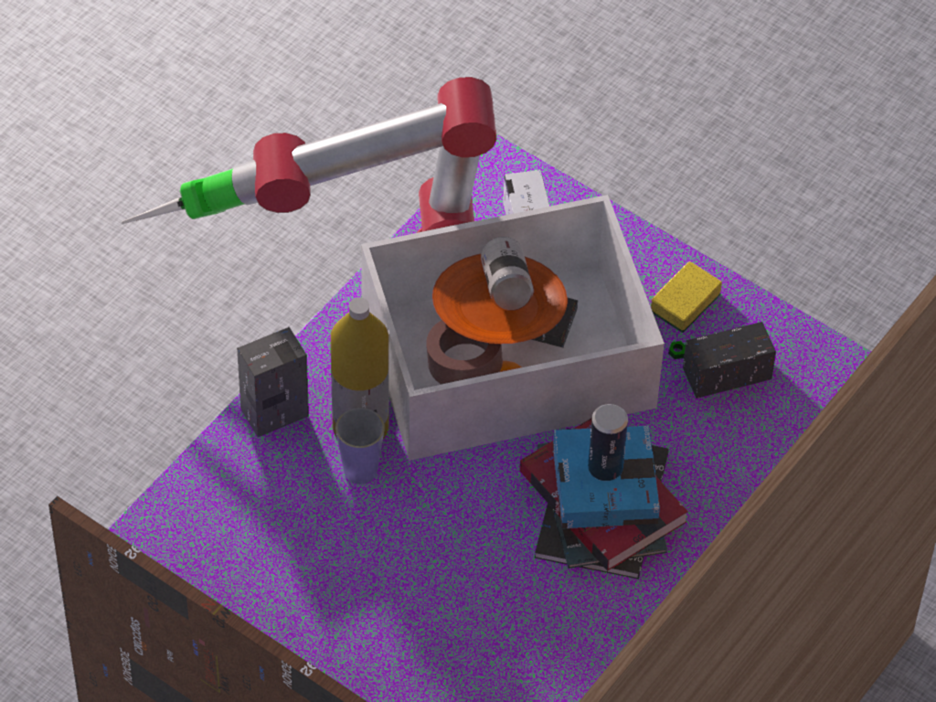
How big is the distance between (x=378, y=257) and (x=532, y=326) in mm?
269

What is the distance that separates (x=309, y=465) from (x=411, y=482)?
0.16 m

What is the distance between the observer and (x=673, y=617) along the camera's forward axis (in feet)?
14.13

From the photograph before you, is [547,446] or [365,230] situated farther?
[365,230]

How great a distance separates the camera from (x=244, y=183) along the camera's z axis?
5.02m

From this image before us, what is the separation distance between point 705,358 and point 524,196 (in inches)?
16.66

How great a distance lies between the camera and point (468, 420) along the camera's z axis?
5017mm

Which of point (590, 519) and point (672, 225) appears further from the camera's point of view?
point (672, 225)

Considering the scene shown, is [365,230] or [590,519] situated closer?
[590,519]

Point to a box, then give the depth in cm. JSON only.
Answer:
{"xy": [603, 496], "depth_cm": 491.3}

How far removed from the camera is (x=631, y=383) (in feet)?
16.59

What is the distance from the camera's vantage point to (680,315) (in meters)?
5.20

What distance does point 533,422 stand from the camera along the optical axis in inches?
199.64

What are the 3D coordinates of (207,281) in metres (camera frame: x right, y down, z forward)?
(-0.486, -0.131, 6.131)

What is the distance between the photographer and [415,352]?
518.1 cm

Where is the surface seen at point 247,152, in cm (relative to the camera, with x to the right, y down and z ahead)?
(-42.5, -38.3, 631.7)

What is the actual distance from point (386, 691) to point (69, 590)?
0.52 metres

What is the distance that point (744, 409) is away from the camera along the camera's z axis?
16.838 ft
